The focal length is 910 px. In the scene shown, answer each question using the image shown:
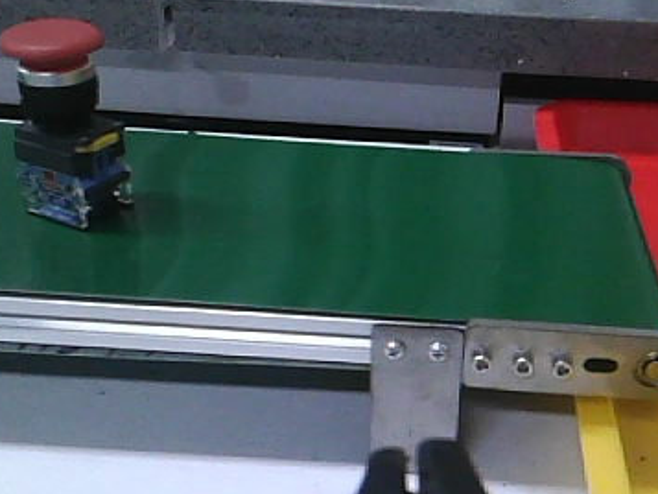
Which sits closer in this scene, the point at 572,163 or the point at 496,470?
the point at 496,470

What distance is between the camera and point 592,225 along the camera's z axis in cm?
37.9

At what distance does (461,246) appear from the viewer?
365 mm

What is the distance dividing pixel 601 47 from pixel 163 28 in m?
0.29

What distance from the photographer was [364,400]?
38.6 cm

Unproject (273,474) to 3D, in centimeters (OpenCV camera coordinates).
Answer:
(-2.1, 8.8, 35.2)

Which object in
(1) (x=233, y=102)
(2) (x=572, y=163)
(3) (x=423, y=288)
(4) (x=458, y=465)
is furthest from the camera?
(1) (x=233, y=102)

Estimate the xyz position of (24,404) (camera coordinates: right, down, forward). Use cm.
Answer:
(-12.6, 6.6, 39.2)

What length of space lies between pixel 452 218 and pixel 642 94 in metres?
0.29

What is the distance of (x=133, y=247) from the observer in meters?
0.36

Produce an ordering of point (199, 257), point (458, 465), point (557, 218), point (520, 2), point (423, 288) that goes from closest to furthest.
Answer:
point (458, 465), point (423, 288), point (199, 257), point (557, 218), point (520, 2)

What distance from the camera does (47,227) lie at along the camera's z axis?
0.38m

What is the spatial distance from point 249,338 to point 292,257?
0.04 meters

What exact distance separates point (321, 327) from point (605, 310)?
0.336 ft

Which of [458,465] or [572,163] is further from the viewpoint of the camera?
[572,163]

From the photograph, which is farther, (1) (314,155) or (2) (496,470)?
(1) (314,155)

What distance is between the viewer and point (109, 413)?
0.39 m

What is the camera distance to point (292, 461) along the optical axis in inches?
14.07

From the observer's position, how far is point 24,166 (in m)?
0.38

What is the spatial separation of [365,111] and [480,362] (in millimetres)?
353

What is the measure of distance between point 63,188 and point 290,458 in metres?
0.14

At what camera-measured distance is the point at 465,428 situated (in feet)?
1.21

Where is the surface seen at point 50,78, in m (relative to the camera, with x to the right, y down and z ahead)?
(-0.103, -0.063, 0.352)
